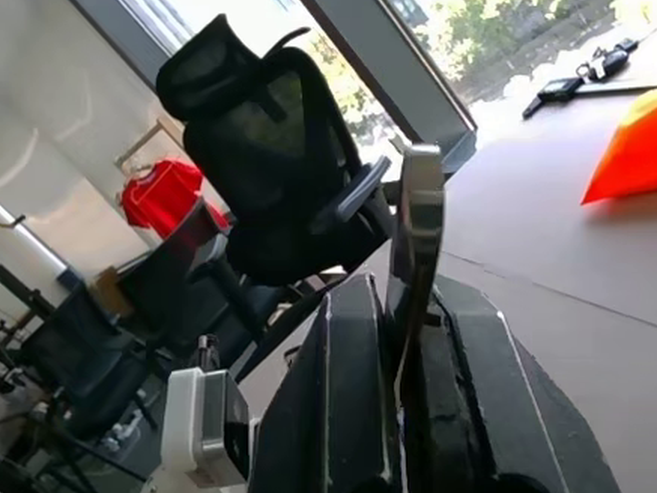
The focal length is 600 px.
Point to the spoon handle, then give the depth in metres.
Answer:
(418, 232), 0.066 metres

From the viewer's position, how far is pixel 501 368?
0.069m

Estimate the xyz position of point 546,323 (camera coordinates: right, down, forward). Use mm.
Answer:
(161, 57, 441)

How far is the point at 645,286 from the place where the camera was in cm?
40.2

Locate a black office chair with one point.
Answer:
(272, 157)

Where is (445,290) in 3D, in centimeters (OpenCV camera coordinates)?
(1.7, 0.6, 8.5)

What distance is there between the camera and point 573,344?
40.7 centimetres

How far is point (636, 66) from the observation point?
66.7 centimetres

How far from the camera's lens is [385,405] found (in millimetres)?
65

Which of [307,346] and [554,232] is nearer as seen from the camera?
[307,346]

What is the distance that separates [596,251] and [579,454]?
0.442 m

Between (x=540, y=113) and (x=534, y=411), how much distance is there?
2.473 feet

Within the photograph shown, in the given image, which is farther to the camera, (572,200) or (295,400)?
(572,200)

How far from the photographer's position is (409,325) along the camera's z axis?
7.2 cm

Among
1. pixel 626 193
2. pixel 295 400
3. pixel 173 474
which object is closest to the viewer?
pixel 295 400

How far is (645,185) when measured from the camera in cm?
46.8

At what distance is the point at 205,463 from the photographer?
293 mm

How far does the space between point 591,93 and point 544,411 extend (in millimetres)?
731

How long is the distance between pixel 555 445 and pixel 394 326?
2.3 cm
